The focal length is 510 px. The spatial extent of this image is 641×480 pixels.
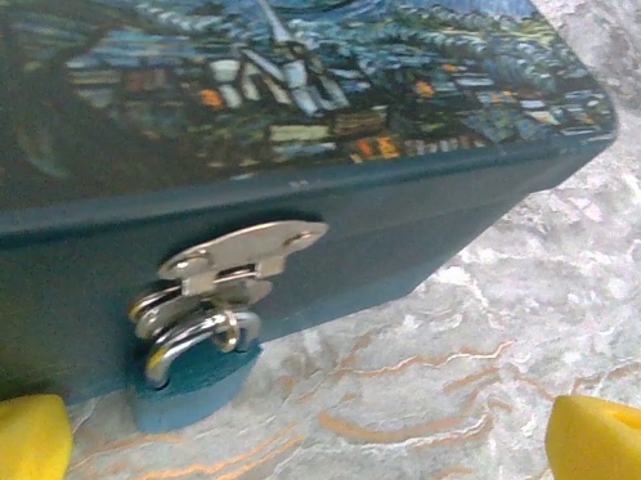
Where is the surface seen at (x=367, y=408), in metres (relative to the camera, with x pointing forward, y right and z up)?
(0.130, 0.012, -0.043)

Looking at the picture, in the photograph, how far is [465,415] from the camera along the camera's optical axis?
0.465 feet

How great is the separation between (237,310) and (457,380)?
0.087 meters

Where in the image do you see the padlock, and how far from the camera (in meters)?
(197, 393), 0.094 meters

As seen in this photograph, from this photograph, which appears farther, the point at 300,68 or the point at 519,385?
the point at 519,385

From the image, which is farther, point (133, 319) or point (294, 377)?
point (294, 377)

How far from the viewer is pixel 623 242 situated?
0.218 meters

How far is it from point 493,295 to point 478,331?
17mm

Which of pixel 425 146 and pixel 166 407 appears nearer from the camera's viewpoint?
pixel 425 146

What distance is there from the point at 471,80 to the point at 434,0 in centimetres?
2.2

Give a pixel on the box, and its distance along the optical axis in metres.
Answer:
(269,119), 0.063 metres

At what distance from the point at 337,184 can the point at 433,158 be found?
0.055 feet

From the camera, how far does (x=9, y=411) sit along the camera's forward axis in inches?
3.16

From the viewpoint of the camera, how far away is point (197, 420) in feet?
0.360

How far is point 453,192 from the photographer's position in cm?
8.1

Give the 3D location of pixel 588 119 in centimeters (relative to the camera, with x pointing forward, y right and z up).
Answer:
(9.5, 5.0, 2.2)

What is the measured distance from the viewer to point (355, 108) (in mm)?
70

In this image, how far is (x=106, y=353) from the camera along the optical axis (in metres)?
0.083

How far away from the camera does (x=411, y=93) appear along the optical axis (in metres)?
0.078
